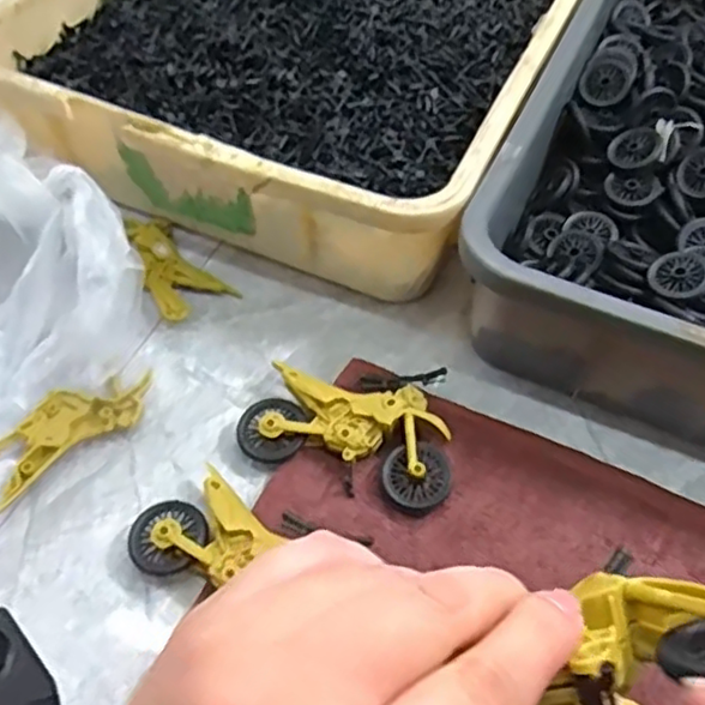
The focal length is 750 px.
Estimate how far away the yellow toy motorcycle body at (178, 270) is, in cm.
48.8
